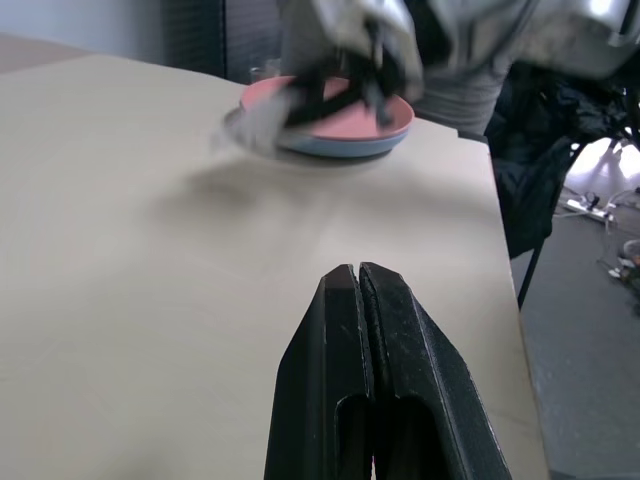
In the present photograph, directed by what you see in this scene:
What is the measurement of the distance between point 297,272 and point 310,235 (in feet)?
0.140

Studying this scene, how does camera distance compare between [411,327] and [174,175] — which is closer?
[411,327]

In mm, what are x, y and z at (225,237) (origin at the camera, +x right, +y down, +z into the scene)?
(-64, -3, 269)

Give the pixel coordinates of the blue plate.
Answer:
(330, 149)

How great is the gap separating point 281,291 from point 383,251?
0.277 ft

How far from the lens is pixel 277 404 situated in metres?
0.061

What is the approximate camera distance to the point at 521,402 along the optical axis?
19.2 cm

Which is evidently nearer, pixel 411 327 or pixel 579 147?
pixel 411 327

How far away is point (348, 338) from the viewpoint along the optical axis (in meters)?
0.067

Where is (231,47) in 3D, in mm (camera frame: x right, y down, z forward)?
(-230, -506, 1019)

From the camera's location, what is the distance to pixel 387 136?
400 millimetres

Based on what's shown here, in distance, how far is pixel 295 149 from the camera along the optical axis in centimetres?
38.5

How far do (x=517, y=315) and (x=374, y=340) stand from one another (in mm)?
211

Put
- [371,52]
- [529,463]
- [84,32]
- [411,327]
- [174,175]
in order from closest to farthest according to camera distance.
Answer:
[411,327] → [529,463] → [371,52] → [174,175] → [84,32]

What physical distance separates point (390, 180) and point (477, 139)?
24.5 centimetres

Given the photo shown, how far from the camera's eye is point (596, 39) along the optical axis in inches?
11.53

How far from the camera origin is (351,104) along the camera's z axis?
0.890 feet

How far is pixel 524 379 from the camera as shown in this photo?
204mm
